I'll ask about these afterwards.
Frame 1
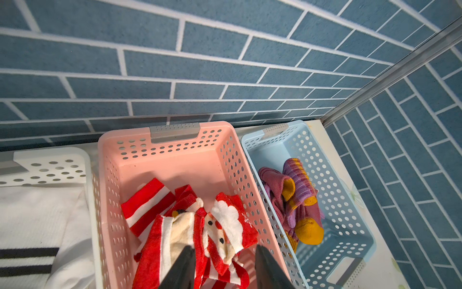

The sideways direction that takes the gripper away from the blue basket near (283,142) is left.
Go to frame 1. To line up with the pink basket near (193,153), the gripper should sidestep left.
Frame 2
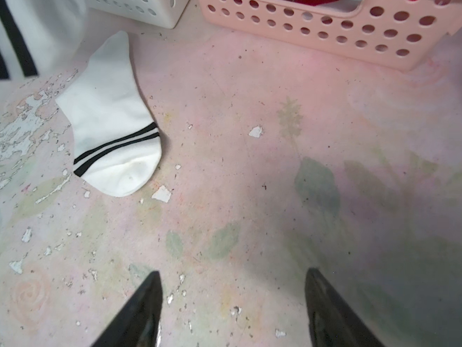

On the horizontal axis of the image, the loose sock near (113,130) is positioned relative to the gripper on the left.
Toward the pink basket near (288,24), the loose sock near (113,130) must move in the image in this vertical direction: up.
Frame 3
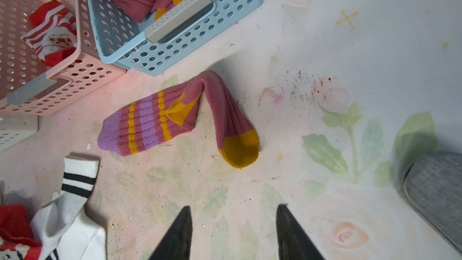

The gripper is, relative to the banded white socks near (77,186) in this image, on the right.
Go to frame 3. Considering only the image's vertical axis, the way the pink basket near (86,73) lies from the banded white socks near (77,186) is up.
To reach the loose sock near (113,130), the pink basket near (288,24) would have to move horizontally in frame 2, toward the left.
